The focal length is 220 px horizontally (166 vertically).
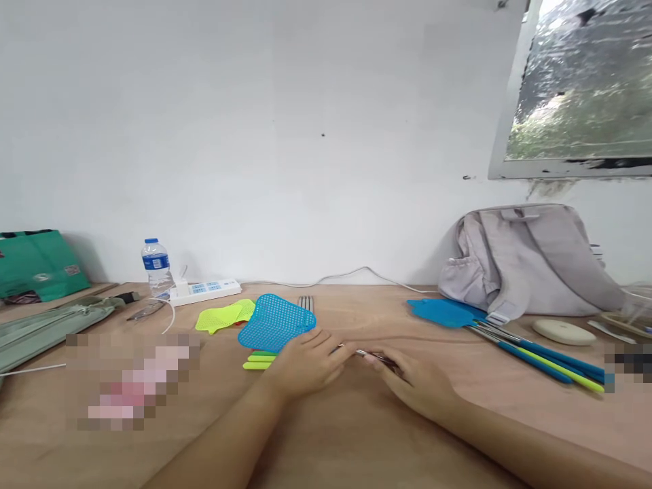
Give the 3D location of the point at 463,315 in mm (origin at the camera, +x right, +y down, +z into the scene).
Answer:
(314, 219, 560)

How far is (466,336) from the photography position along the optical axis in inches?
18.93

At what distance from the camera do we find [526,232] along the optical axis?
0.680 m

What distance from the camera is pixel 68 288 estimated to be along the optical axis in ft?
1.881

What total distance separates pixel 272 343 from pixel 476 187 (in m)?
0.770

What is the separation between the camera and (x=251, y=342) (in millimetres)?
300

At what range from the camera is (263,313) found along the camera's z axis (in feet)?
1.016

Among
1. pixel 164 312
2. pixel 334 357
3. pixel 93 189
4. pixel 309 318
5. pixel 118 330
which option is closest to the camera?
pixel 334 357

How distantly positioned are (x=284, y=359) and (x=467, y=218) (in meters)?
0.700

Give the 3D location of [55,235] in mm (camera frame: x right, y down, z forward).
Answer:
(-875, -40, 574)

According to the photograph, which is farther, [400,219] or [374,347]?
[400,219]

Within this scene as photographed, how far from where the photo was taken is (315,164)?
0.635m

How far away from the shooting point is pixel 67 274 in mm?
574

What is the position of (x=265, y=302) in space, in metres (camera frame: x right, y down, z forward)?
(-0.093, 0.115, 0.315)

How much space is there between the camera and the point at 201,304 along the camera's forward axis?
555 mm

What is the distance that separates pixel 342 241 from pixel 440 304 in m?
0.340

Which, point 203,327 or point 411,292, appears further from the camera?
point 411,292

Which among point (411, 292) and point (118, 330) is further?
point (411, 292)

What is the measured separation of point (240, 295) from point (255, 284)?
0.090m

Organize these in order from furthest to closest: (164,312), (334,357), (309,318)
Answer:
(164,312) → (309,318) → (334,357)

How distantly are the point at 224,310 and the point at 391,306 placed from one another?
1.429 feet

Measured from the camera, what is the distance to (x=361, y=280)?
742mm

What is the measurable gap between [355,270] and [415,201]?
33.1 centimetres
